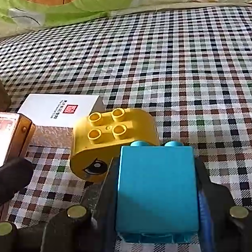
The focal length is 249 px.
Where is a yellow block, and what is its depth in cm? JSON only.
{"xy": [108, 141], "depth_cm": 14.7}
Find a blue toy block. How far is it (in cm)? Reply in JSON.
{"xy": [158, 186], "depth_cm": 9.2}
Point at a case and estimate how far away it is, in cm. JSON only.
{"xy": [3, 132], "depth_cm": 13.6}
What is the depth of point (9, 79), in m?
0.30
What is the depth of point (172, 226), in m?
0.08
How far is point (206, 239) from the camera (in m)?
0.07
